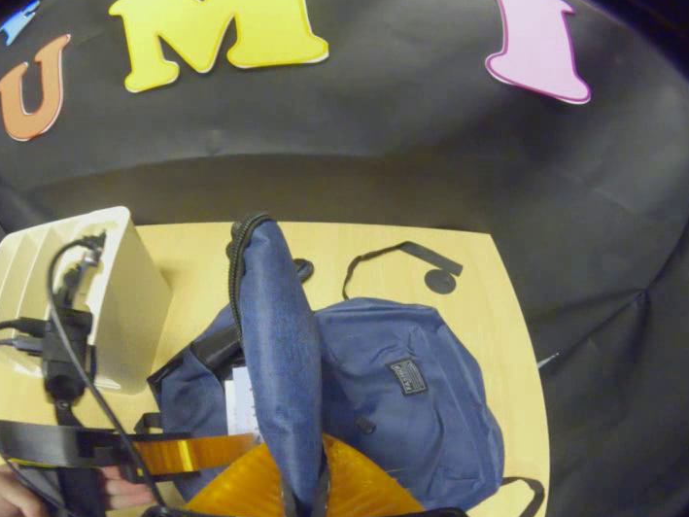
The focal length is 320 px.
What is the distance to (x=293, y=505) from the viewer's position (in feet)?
0.216

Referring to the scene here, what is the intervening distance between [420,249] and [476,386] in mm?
305

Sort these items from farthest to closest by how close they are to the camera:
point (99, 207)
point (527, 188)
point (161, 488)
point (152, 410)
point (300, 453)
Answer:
point (99, 207)
point (527, 188)
point (152, 410)
point (161, 488)
point (300, 453)

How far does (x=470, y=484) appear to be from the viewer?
24.7 cm

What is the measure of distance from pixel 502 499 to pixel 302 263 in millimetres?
509

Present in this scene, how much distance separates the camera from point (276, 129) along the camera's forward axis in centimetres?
46.0

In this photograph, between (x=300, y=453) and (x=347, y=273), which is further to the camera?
(x=347, y=273)

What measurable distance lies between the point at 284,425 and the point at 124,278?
14.73 inches

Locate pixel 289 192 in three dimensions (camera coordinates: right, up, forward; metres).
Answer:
(-0.094, 0.136, 0.559)

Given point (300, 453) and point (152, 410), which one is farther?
point (152, 410)

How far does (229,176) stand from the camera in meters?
0.527

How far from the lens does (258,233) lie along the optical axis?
12.7cm

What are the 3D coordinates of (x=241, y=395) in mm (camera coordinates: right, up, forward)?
(-120, -180, 331)

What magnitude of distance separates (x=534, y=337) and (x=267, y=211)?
2.436 ft

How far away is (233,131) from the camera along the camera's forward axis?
46.2 cm

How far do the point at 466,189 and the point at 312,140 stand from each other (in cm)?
27.7

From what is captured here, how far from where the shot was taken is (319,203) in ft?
1.911

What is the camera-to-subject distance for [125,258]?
358 mm

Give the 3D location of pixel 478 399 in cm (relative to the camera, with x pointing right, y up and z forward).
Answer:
(17.2, -18.3, 33.2)

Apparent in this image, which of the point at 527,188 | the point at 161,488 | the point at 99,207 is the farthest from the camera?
the point at 99,207

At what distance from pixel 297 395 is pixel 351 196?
50.0 centimetres

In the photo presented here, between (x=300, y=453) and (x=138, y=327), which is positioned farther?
(x=138, y=327)

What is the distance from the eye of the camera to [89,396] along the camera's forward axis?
1.149 feet
